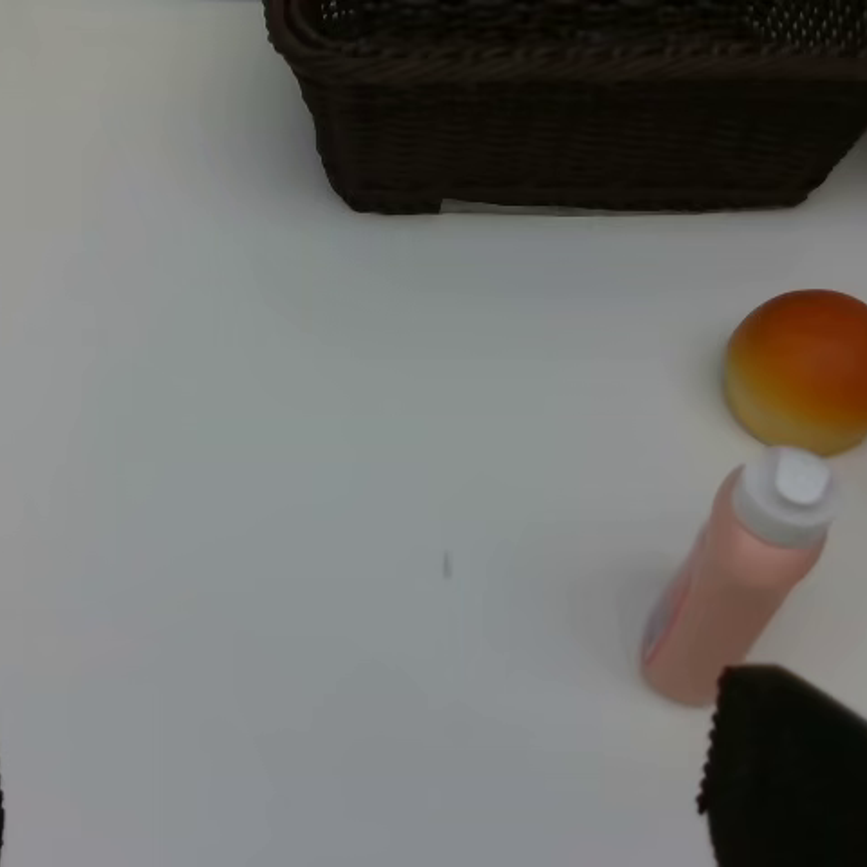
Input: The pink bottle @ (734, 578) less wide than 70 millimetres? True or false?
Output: true
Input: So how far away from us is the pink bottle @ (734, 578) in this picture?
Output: 12.4 inches
